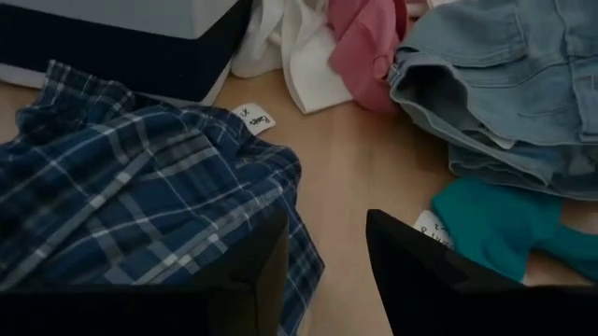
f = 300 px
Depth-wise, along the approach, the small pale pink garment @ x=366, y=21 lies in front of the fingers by 0.240 m.
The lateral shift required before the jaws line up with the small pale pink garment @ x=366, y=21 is 0.055 m right.
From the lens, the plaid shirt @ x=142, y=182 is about 0.158 m away.
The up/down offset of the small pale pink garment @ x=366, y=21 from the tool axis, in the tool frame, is 0.093 m up.
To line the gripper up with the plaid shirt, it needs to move 0.094 m left.
